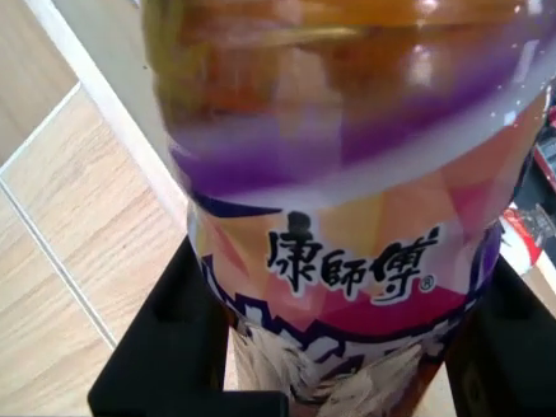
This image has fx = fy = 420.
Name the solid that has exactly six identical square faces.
A cube
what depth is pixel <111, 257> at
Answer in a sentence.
Pixel <111, 257> sits about 341 millimeters away.
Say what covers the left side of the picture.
It is a light brown wood-look floor with pale seams.
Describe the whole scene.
A shiny container with a colorful label and Chinese characters fills the middle of the view, close to the camera, with black gripper parts at the bottom. Light wood-look flooring with pale seams is on the left. Some partly visible red, white and dark items are at the right edge.
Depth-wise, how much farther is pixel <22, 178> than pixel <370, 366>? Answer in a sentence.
That's about 278 millimeters.
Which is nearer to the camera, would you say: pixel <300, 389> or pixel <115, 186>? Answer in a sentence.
I'd say pixel <300, 389>.
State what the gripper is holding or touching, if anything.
It appears to be holding a shiny container with a purple, orange and pink label between its black fingers.
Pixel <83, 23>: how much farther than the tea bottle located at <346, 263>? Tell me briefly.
249 millimeters more distance.
